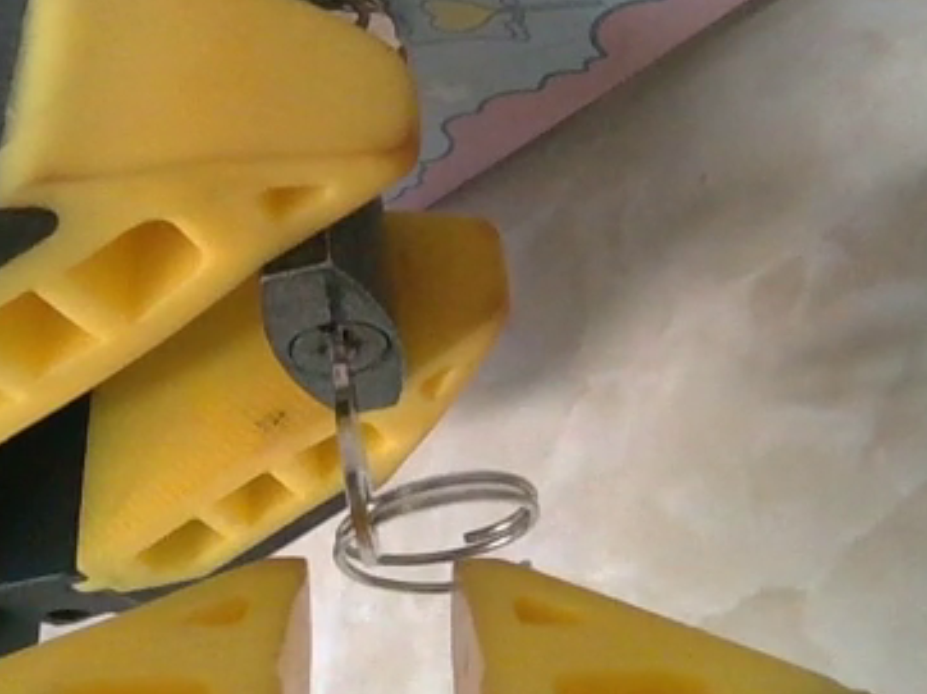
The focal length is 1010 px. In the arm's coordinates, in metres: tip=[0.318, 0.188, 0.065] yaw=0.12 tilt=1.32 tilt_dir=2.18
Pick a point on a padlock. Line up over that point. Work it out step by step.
Padlock: pixel (326, 341)
Where the gripper would land: (796, 655)
Offset right in the image ≈ -0.002 m
Offset up in the image ≈ 0.027 m
Image right, in the arm's axes = (cos(yaw), sin(yaw)) = (cos(0.12), sin(0.12)) = (0.993, 0.120)
Image up, in the arm's axes = (-sin(yaw), cos(yaw)) = (-0.120, 0.993)
Move = offset right × image right + offset up × image up = -0.002 × (0.993, 0.120) + 0.027 × (-0.120, 0.993) = (-0.005, 0.027) m
Target = tip + move = (0.318, 0.188) + (-0.005, 0.027) = (0.313, 0.215) m
Length of the move = √((-0.005)² + 0.027²) = 0.027 m
Lined up before moving (within 0.02 m)? 0.027 ≥ 0.02, so no
